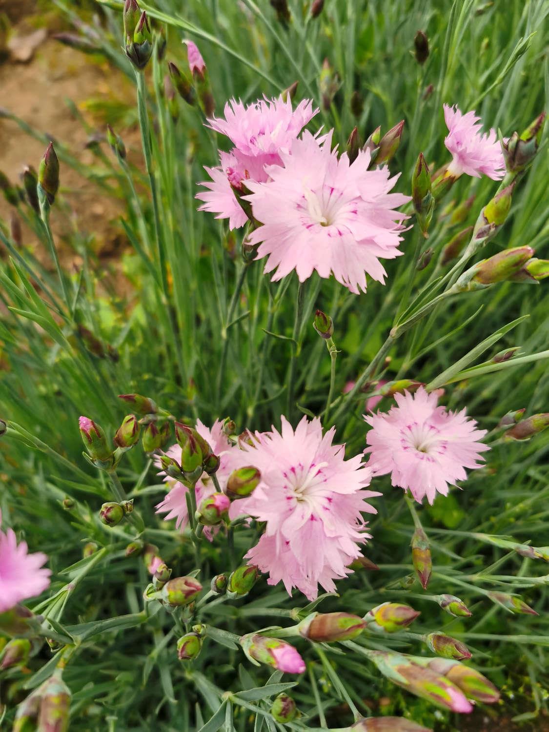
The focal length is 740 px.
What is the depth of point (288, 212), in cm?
16.4
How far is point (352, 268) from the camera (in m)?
0.166
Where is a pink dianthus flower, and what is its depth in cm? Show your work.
Location: (307, 506)
Edge pixels: (299, 422), (315, 597)
Apparent size = √((315 - 299)² + (597 - 422)²) = 176 px
True size ≈ 4.1 cm
Distance = focal length · true size / apparent size = 740 · 4.1 / 176 = 17.2 cm
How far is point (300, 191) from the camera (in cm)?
16.8
